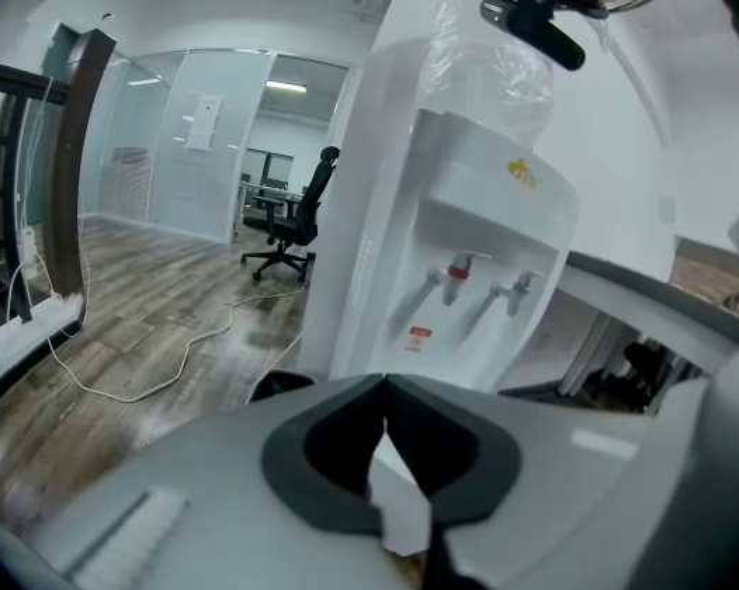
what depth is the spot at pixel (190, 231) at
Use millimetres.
approximately 2057 millimetres

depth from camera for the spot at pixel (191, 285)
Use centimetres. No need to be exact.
approximately 121 centimetres

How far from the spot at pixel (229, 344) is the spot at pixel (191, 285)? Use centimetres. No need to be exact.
approximately 69 centimetres

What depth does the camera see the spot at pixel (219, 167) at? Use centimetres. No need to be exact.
approximately 186 centimetres

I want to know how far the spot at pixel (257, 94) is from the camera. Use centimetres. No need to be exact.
approximately 160 centimetres

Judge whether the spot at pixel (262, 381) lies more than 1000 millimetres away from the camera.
no

